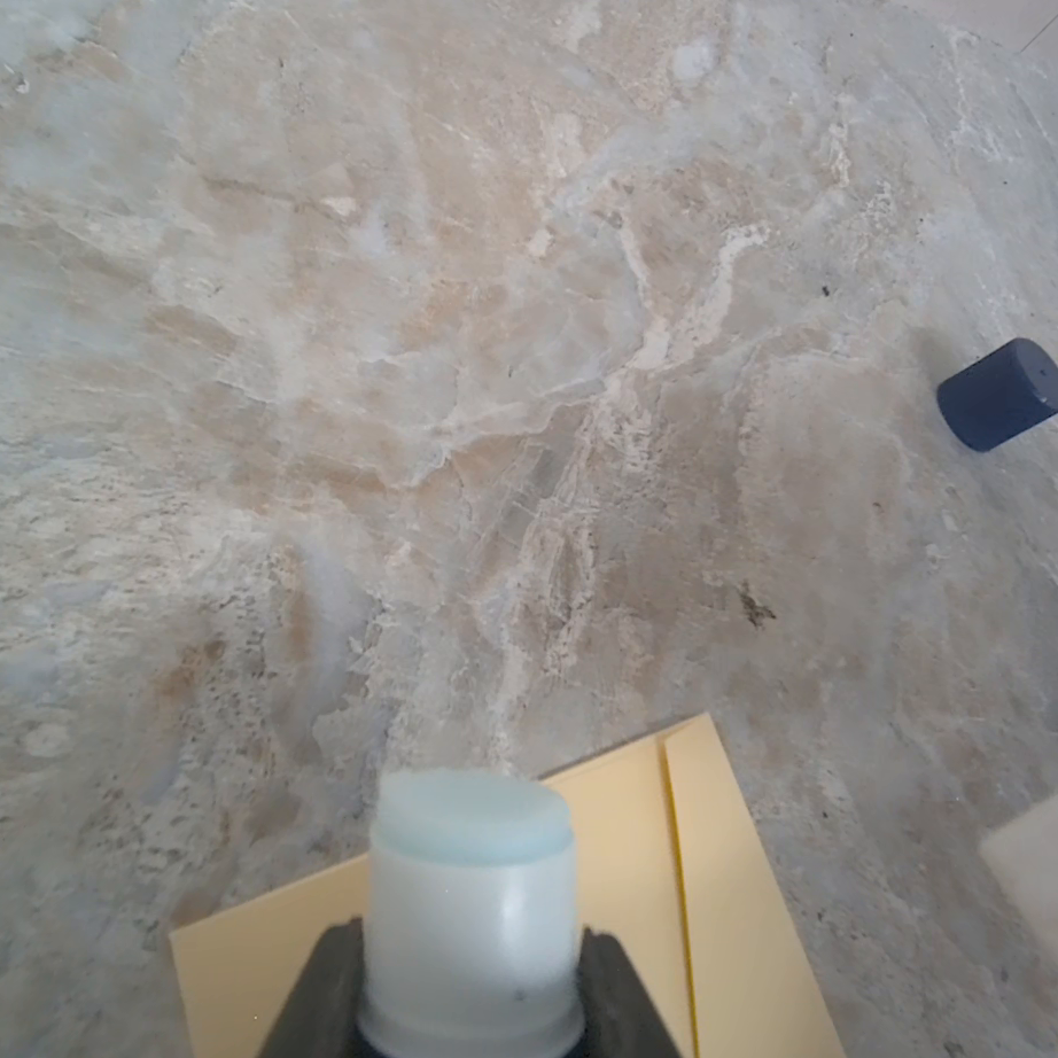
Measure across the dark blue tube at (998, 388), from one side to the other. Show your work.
Actual size: about 2.5 cm
Opposite edges: (981, 359), (1024, 431)
Size in pixels = sqrt((1024 - 981)^2 + (431 - 359)^2) = 84 px
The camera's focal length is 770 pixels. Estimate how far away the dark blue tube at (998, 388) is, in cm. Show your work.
Distance from the camera = focal length * actual size / size in pixels = 770 * 2.5 / 84 = 22.9 cm
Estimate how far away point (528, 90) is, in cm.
22.6
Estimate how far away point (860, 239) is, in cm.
27.5
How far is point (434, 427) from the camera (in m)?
0.164
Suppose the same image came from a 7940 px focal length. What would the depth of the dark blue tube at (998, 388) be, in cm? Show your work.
Distance from the camera = focal length * actual size / size in pixels = 7940 * 2.5 / 84 = 236.3 cm
